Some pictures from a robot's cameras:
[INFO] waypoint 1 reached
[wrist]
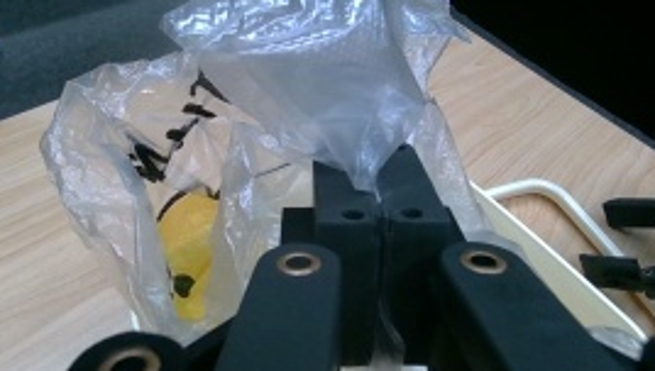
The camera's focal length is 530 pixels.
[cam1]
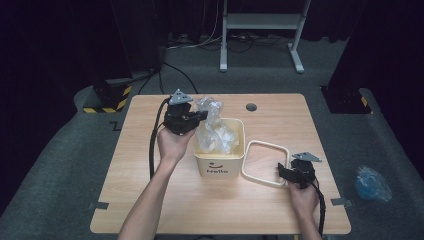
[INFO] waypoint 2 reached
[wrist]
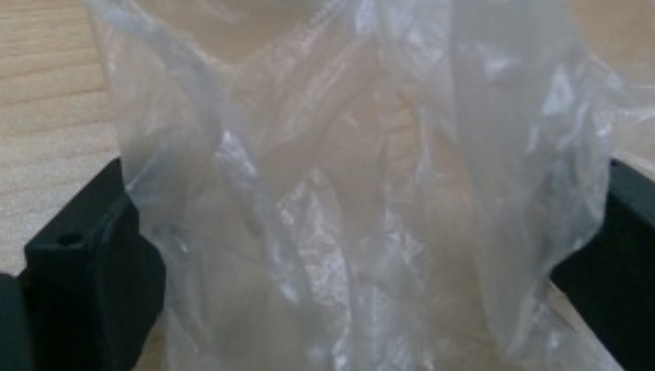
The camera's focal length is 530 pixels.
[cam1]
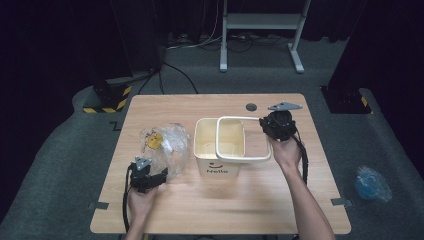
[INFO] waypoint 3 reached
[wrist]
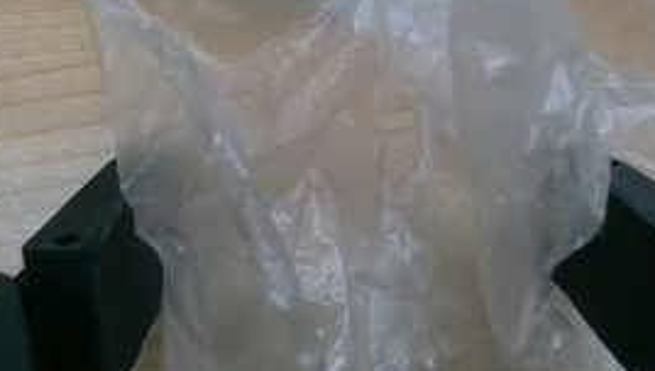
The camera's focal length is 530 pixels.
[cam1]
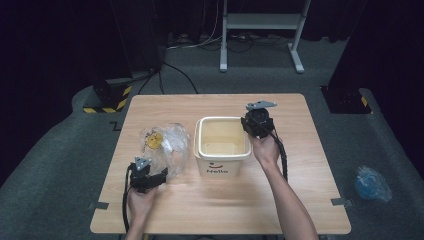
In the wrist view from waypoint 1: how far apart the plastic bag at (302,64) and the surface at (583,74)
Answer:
110.2 cm
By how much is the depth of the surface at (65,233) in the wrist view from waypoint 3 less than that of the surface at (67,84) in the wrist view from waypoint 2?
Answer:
5.8 cm
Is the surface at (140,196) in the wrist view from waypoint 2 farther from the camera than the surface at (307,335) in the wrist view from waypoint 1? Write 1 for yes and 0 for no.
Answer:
1
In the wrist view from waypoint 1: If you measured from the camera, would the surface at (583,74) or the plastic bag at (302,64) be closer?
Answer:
the plastic bag at (302,64)
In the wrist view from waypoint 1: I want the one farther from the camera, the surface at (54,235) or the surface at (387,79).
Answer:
the surface at (54,235)
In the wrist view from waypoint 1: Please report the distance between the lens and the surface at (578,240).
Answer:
42.4 cm
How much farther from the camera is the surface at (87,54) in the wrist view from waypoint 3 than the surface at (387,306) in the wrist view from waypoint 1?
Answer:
3.9 cm
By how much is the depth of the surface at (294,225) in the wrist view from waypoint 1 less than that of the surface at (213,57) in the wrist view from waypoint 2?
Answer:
2.7 cm
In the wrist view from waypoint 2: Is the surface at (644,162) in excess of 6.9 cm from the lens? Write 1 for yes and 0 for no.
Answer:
1
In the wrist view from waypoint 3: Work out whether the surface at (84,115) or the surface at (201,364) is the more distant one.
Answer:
the surface at (84,115)
